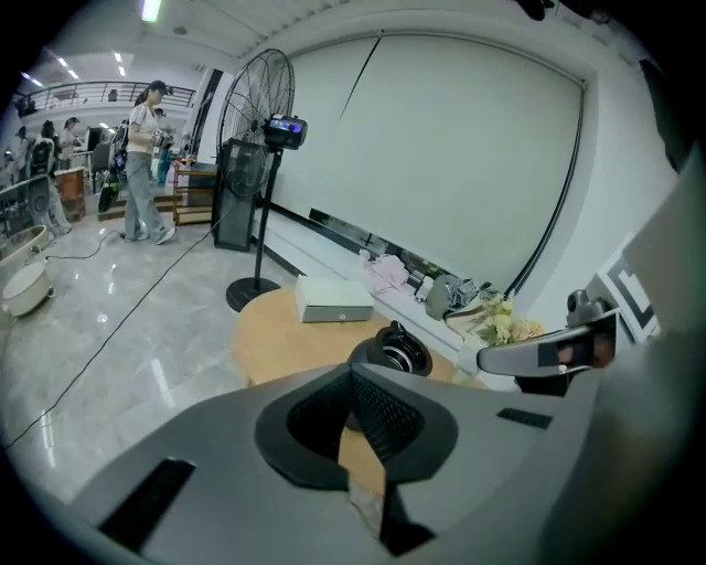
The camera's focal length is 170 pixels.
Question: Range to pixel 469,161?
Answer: 30.0 in from the camera.

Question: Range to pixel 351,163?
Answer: 44.6 in from the camera.

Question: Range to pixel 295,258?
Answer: 57.0 in from the camera.

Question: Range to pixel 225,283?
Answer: 42.8 in from the camera.

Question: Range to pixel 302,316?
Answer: 18.3 in from the camera.

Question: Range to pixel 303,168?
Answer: 53.3 in from the camera.

